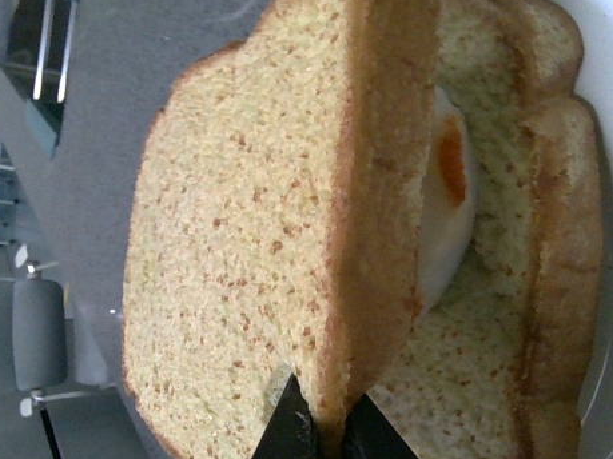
depth of the spot at column 311, row 403: 3.3 in
closer one (the spot at column 420, row 28, the spot at column 176, row 11): the spot at column 420, row 28
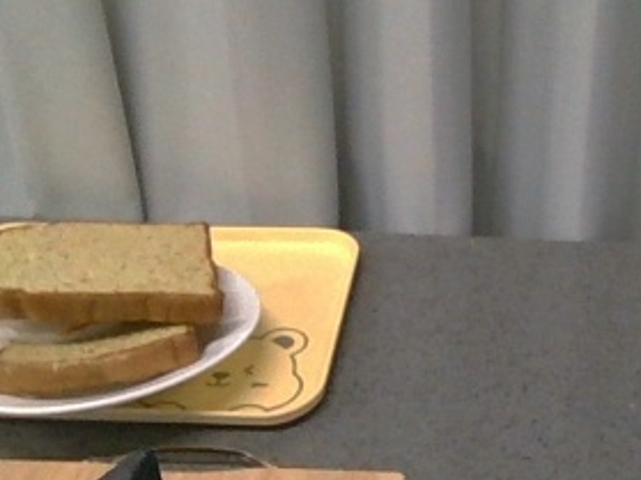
depth of the spot at column 543, row 251: 27.9 in
closer one (the spot at column 377, row 17, the spot at column 446, row 366): the spot at column 446, row 366
